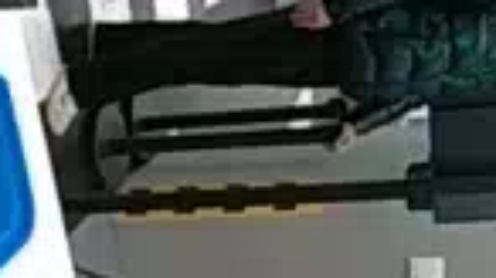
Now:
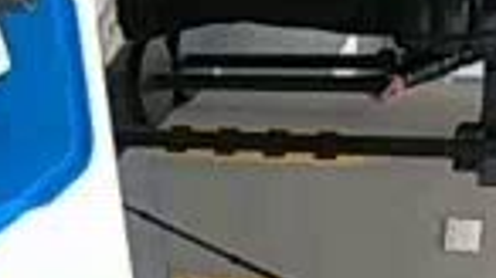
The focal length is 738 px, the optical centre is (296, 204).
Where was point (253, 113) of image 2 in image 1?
[210, 171]
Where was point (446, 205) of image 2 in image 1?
[407, 244]
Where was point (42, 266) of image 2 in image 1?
out of view
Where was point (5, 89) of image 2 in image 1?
out of view
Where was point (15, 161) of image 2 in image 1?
out of view
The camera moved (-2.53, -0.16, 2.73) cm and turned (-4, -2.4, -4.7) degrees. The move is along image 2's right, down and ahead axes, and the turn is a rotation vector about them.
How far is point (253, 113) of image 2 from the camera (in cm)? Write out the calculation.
Same point in image 1: (210, 171)
Lens distortion: small
Without the rotation = (210, 171) rotated by (4, 2.4, 4.7) degrees = (246, 114)
Disparity in x = 246 - 253 = -7 px, too small to triangulate
Depth ~ 289.2 cm
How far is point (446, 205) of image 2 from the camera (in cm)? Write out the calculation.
Same point in image 1: (407, 244)
Lens distortion: small
Without the rotation = (407, 244) rotated by (4, 2.4, 4.7) degrees = (437, 203)
Disparity in x = 437 - 446 = -9 px, too small to triangulate
Depth ~ 266.8 cm
